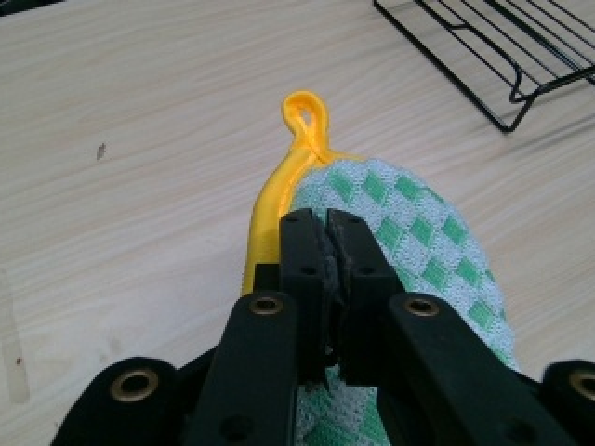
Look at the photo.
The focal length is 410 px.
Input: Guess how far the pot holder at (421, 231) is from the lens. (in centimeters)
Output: 15.4 cm
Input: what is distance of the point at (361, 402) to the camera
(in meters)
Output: 0.095 m
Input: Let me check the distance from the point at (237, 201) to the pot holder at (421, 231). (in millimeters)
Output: 151 mm
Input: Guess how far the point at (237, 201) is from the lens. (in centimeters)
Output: 27.5 cm
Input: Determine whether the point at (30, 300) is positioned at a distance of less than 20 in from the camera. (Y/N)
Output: Y
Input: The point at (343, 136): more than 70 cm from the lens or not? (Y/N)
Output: N
